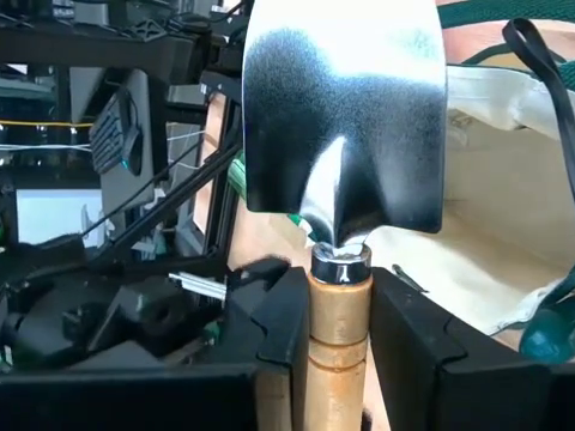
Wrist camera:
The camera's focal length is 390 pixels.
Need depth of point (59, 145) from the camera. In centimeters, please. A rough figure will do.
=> 345 centimeters.
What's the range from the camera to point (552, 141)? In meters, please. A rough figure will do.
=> 0.27 meters.
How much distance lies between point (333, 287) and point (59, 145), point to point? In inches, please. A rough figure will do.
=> 156 inches.
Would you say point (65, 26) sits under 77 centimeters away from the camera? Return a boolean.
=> True
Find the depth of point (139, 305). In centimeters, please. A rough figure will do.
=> 16 centimeters.
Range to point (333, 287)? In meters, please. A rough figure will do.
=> 0.09 meters.
